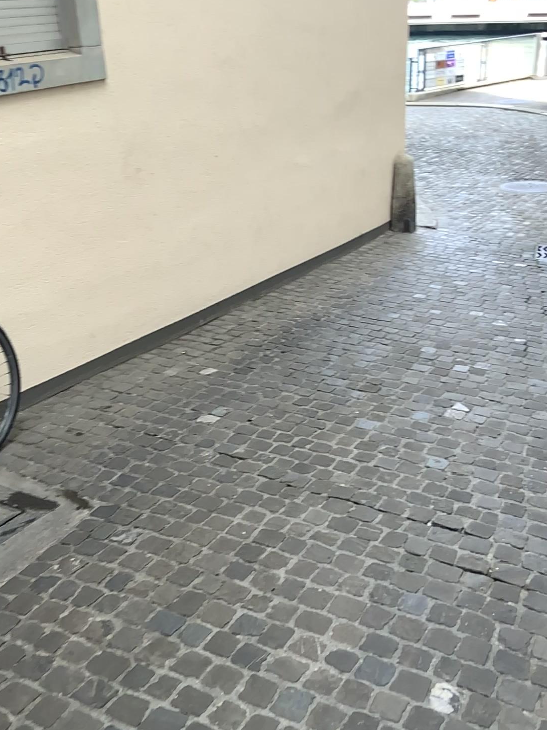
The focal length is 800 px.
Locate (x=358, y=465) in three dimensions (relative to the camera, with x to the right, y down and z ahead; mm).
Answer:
(347, 410, 3263)

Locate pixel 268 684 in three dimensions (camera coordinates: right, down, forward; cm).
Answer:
(-1, 85, 212)

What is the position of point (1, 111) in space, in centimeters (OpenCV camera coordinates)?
(-115, -107, 341)

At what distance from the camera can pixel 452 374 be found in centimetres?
420

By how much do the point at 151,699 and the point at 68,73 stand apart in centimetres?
280

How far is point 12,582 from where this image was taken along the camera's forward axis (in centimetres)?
257

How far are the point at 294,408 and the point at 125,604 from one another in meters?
1.55

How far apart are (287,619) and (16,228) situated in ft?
7.19

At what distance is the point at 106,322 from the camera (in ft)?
14.0

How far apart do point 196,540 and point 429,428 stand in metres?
1.32

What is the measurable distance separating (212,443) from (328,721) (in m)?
1.63

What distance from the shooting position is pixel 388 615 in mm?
2373

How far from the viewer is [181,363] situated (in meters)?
4.36

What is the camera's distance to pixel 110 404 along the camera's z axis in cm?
384

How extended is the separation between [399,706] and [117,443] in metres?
1.84

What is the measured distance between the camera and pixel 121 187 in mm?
4176

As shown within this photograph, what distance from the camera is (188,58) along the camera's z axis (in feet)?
14.7

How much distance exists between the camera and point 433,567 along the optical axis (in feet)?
8.53
